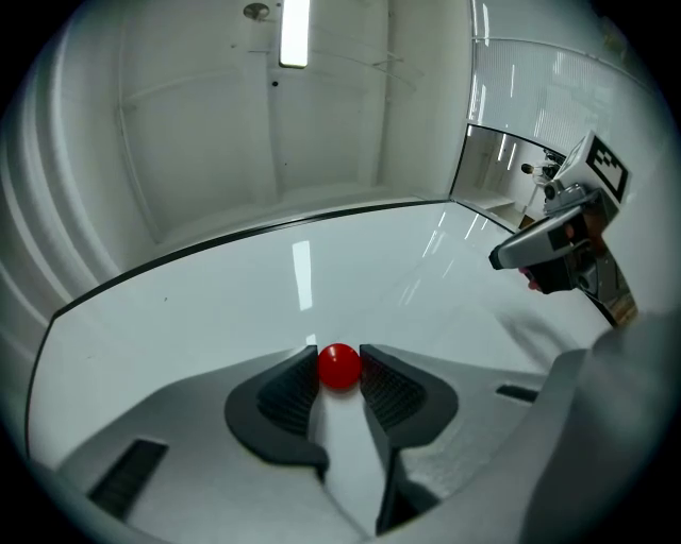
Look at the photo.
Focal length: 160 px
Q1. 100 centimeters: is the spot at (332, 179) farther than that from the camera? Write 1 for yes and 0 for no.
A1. 1

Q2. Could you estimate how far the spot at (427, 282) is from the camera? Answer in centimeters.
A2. Maybe 18.0 centimeters.

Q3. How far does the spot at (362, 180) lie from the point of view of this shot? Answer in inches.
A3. Estimated at 95.4 inches.

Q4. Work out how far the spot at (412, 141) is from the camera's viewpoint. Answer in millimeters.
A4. Close to 1907 millimeters.

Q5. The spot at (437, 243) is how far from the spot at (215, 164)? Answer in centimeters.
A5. That's roughly 198.7 centimeters.

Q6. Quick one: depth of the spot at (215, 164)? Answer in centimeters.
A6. Approximately 120.2 centimeters.

